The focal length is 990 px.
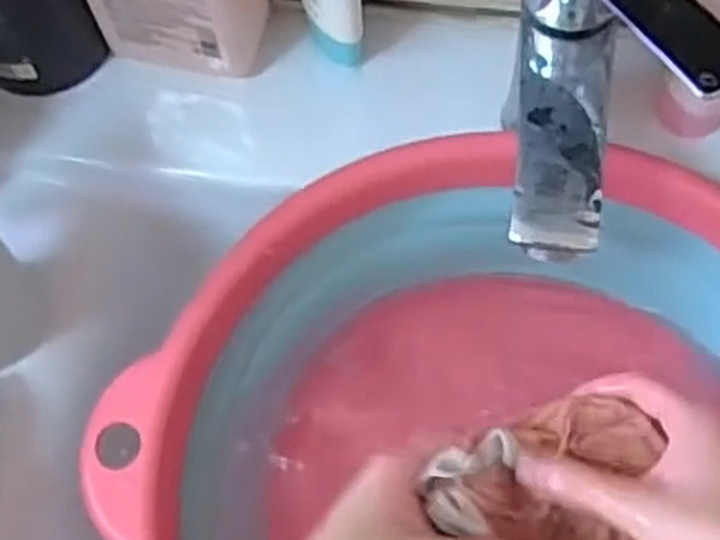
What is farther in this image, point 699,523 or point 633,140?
point 633,140

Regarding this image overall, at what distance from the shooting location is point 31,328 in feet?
1.779

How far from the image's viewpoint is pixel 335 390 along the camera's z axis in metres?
0.591

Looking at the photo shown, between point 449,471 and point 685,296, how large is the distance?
0.193 m

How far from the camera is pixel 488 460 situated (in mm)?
442

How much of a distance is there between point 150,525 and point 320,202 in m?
0.180

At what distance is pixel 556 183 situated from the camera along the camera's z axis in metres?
0.425

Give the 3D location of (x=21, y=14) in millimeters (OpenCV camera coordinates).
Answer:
(-183, -138, 531)

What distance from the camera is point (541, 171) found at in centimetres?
42.6

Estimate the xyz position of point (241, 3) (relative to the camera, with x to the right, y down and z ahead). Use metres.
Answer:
(-0.066, -0.148, 0.545)

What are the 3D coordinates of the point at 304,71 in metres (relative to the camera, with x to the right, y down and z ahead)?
(-0.034, -0.122, 0.603)

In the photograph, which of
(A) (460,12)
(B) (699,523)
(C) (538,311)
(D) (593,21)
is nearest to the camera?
(B) (699,523)

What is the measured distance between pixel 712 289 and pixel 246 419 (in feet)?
0.854

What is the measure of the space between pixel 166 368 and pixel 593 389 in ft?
0.683

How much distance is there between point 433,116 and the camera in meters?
0.605

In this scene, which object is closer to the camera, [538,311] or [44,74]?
[44,74]

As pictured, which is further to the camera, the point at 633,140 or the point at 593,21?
the point at 633,140

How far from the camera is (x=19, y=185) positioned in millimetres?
570

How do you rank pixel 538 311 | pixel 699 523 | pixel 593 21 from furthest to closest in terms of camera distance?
pixel 538 311, pixel 593 21, pixel 699 523

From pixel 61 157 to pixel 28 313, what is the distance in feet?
0.319

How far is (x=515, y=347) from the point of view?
2.030 feet

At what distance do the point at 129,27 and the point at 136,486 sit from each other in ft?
0.833

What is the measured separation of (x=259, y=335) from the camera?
52.8 centimetres
